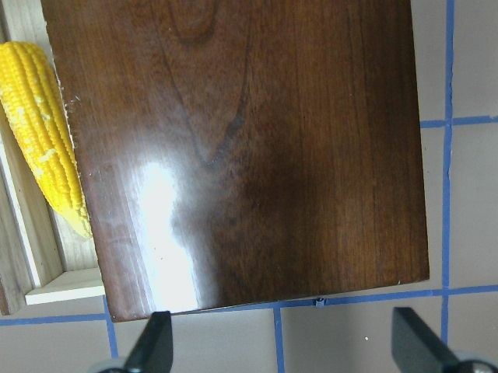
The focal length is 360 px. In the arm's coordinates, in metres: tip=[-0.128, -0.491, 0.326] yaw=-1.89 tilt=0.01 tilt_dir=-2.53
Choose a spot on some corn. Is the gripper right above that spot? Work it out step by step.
Corn: at (29, 96)
Where the gripper would land: (267, 244)
Error right in the picture ≈ -0.196 m
Error up in the picture ≈ 0.119 m
Picture right, in the arm's axes = (cos(yaw), sin(yaw)) = (cos(-1.89), sin(-1.89)) = (-0.314, -0.949)
Picture up, in the arm's axes = (-sin(yaw), cos(yaw)) = (0.949, -0.314)
Move = error right · picture right + error up · picture up = -0.196 · (-0.314, -0.949) + 0.119 · (0.949, -0.314) = (0.174, 0.149) m
New position = tip + move = (-0.128, -0.491) + (0.174, 0.149) = (0.046, -0.342) m
Distance to move = √(0.174² + 0.149²) = 0.229 m
Lined up (within 0.02 m)? 0.229 ≥ 0.02, so no
